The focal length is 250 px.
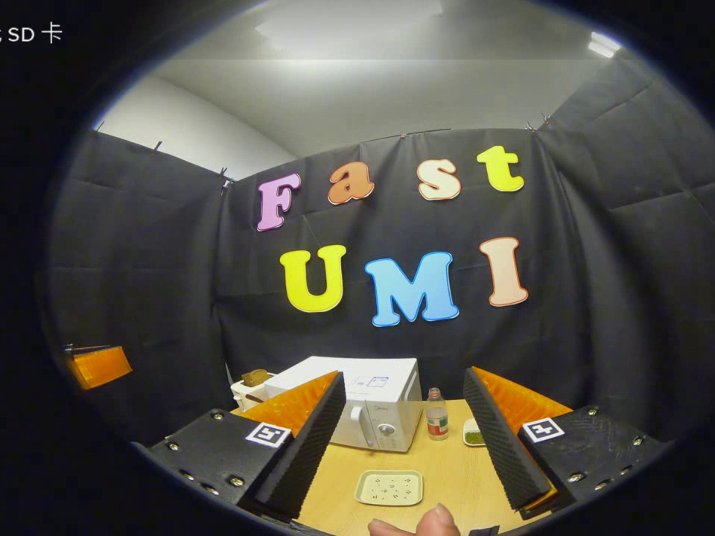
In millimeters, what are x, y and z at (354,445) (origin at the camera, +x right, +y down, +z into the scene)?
(-42, 572, 509)

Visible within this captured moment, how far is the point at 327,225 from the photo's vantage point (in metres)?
1.09

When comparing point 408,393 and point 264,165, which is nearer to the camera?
point 408,393

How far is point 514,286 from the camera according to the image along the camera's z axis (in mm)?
770

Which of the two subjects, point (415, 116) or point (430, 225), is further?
point (415, 116)

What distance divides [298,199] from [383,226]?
50.1cm

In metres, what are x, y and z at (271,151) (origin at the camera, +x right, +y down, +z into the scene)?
(-1.126, -1.597, 2.497)

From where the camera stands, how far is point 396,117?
85.69 inches

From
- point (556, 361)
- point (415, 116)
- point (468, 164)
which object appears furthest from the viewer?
point (415, 116)

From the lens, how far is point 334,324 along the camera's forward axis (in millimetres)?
996

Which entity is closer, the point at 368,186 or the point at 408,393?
the point at 408,393

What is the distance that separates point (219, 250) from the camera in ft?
3.85

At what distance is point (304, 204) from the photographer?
1147mm

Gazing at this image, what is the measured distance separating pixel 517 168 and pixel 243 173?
2.40 meters

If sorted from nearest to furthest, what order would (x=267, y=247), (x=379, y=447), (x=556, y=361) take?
(x=379, y=447) → (x=556, y=361) → (x=267, y=247)

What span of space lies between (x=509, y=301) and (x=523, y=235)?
317 millimetres

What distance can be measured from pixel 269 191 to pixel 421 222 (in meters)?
0.86

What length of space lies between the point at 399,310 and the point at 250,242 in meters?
0.89

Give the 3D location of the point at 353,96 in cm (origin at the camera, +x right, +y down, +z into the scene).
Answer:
(-15.5, -197.9, 185.5)

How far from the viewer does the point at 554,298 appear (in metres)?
0.69

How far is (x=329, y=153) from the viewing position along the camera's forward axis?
118.0 centimetres

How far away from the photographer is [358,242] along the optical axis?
1.02 metres

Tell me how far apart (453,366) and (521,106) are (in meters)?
2.86
